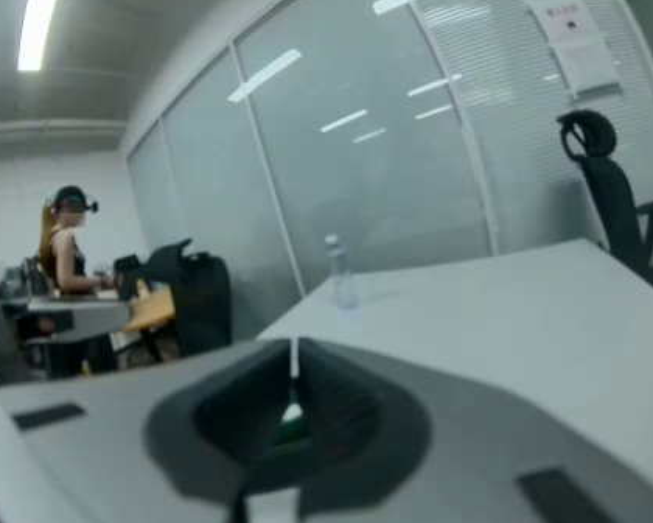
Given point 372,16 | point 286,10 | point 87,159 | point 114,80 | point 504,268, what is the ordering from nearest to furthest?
point 504,268, point 372,16, point 286,10, point 114,80, point 87,159

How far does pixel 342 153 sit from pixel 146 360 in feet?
8.96

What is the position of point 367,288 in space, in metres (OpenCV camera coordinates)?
(0.146, 0.097, 0.839)

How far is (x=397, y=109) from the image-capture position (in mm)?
941

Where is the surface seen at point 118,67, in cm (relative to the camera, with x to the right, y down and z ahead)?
(-237.3, -219.5, 148.5)

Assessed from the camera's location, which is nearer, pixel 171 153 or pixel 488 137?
pixel 488 137

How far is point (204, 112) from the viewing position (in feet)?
4.59

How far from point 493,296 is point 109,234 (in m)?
3.45

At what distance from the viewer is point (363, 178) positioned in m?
1.12

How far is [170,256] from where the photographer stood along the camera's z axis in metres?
0.69

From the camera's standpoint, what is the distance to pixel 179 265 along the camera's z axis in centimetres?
67.2

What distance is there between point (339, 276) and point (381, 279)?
25.1cm

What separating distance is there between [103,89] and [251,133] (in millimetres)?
2640

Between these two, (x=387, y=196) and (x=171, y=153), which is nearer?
(x=387, y=196)

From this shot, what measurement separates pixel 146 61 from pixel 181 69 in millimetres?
822

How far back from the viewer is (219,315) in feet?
2.44

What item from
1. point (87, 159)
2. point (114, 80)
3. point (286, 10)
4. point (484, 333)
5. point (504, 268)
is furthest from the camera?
point (87, 159)

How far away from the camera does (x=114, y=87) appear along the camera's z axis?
67.50 inches

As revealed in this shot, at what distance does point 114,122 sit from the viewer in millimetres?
1798

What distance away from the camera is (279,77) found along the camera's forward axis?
1.09 m

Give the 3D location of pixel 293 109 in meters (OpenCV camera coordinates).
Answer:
(-0.172, -0.853, 1.135)

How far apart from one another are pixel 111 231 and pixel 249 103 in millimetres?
2434

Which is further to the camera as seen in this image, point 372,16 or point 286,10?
point 286,10
